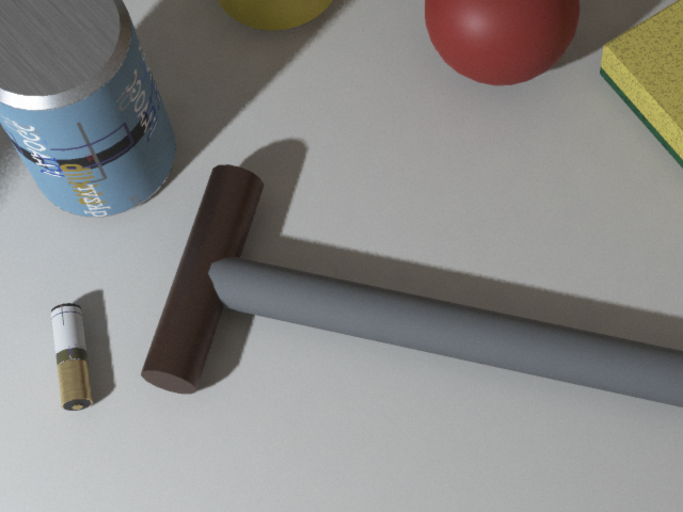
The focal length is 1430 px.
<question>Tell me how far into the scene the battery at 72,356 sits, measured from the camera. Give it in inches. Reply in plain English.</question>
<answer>I'd estimate 26.5 inches.</answer>
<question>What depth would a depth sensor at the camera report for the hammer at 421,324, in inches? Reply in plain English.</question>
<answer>Roughly 25.7 inches.</answer>
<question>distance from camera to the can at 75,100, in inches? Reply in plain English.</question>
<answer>Around 24.6 inches.</answer>
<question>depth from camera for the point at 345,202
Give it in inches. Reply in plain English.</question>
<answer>28.1 inches.</answer>
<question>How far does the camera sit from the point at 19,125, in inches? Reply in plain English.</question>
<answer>Close to 25.3 inches.</answer>
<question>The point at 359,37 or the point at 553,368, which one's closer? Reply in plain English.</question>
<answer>The nearer one is the point at 553,368.</answer>
